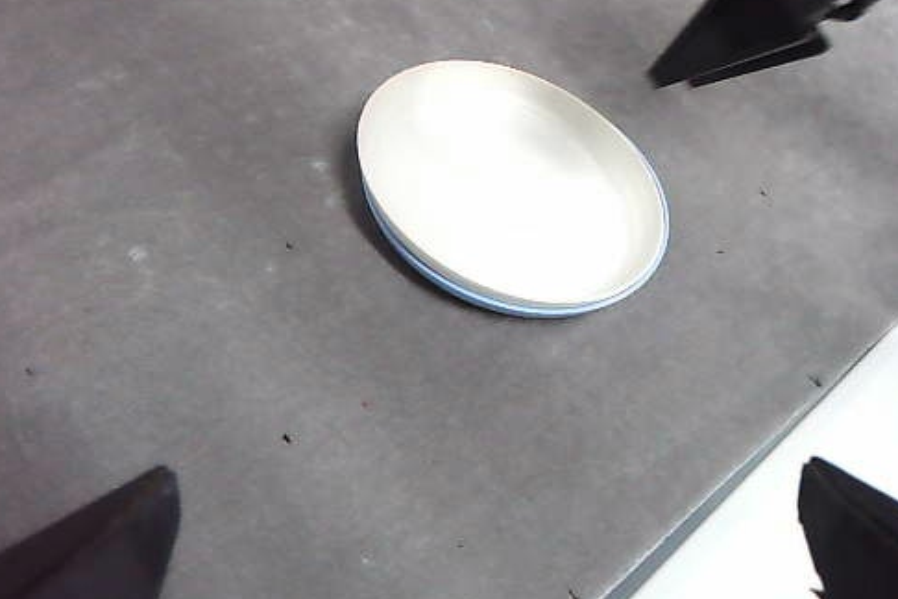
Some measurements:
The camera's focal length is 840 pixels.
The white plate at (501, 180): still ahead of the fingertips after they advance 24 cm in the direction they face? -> Yes
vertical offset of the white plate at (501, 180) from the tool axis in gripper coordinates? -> Down by 5.6 cm
